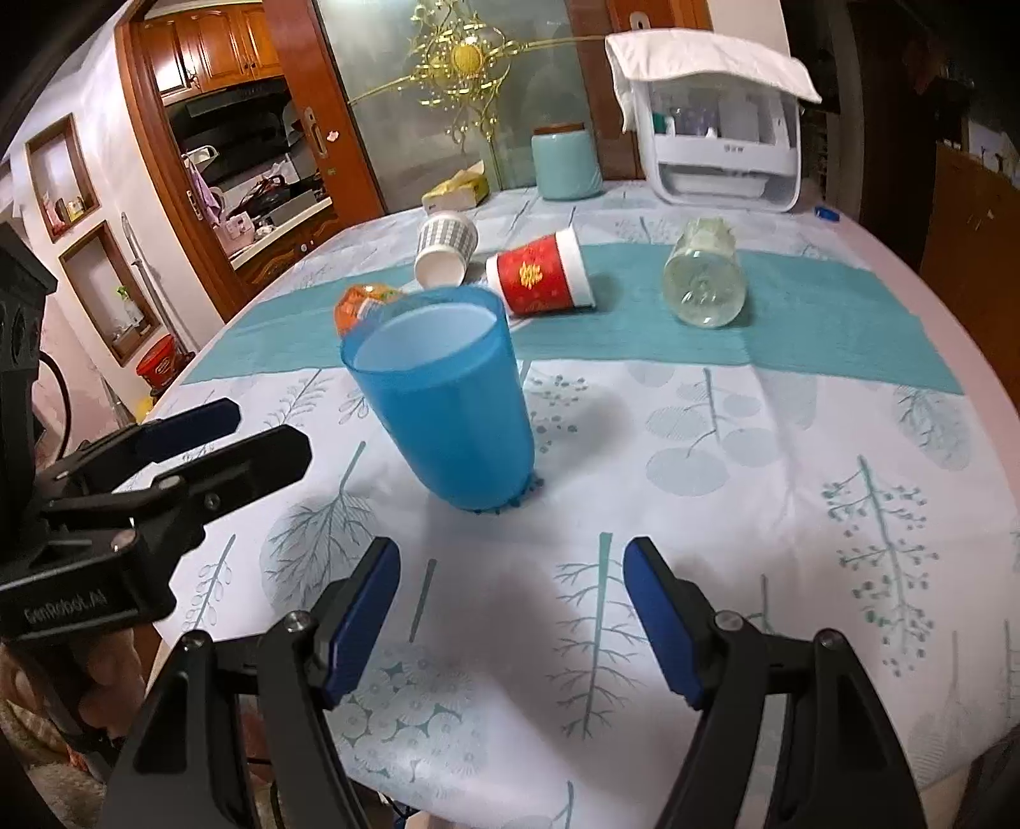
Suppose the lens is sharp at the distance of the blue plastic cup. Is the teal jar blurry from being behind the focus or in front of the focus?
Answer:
behind the focus
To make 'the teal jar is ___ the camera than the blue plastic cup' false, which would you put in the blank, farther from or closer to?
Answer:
closer to
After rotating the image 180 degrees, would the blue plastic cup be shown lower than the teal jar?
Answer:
no
